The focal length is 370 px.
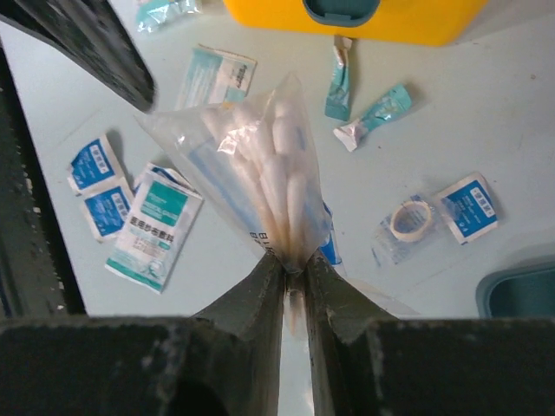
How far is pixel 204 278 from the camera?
0.348 m

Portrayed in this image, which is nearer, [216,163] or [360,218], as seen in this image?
[216,163]

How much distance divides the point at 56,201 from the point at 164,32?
0.626 feet

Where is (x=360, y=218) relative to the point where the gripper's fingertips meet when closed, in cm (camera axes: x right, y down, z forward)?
(6.7, -0.8, 18.0)

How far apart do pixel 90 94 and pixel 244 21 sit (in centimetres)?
16.2

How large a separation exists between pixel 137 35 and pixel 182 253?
0.210 m

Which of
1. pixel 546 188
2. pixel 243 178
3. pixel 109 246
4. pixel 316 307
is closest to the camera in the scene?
pixel 316 307

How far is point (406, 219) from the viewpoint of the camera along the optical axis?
1.057ft

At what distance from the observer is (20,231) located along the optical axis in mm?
369

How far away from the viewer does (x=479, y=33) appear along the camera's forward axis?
1.038 feet

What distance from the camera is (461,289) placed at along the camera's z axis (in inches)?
12.47

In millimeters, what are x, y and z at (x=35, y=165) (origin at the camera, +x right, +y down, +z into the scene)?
(-236, -42, 373)

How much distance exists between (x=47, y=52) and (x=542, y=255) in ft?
1.620

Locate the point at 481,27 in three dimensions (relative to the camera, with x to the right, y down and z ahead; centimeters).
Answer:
(17.9, -15.8, 31.6)

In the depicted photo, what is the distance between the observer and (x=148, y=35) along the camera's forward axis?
35.6 centimetres

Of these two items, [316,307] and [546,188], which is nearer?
[316,307]

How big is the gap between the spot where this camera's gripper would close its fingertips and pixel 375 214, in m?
0.196

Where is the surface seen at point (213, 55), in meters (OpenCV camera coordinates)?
(-0.058, -0.141, 0.346)

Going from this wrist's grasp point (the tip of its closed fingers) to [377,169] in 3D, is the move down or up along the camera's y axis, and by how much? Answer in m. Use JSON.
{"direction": "up", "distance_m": 0.052}

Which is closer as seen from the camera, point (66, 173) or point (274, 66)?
point (274, 66)

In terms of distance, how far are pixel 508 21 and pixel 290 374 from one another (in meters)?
0.368

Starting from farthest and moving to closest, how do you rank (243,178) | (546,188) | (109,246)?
(109,246), (546,188), (243,178)

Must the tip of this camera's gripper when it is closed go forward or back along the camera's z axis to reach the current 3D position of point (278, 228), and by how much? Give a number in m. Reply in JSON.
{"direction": "back", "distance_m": 0.034}

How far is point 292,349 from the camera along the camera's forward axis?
0.336 meters

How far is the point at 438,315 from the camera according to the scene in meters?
0.319

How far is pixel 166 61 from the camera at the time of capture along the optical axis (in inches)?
13.90

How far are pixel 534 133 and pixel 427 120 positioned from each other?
92mm
